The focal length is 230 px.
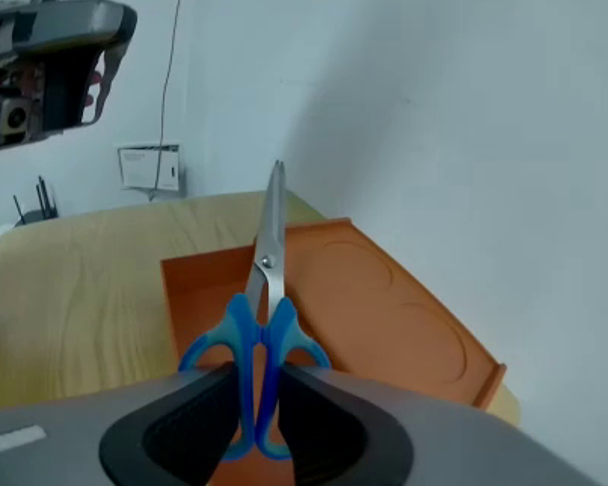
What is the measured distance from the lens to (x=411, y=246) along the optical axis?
13.95 inches

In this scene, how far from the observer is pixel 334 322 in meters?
0.173

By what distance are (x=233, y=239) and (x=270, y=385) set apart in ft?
0.903

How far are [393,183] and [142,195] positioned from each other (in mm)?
1137

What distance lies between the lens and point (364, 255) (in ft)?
0.842

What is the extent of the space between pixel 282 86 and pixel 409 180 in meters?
0.384

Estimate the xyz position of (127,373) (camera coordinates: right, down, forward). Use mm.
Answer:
(-149, 115, 142)

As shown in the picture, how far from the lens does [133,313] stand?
19.0cm

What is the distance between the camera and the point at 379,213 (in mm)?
390

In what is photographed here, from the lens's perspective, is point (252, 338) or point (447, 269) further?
point (447, 269)

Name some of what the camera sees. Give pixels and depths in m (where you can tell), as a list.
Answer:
- container (386,311): 0.195 m
- scissors (261,320)

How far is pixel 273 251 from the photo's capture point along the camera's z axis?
0.378ft

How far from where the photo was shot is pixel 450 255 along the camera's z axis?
1.015 feet

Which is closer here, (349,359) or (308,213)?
(349,359)

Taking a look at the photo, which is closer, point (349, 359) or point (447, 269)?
point (349, 359)

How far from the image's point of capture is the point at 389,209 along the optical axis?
0.374 meters

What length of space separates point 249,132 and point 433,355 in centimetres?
69.5

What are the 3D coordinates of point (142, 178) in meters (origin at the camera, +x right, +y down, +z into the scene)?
(-0.763, -0.323, 0.905)
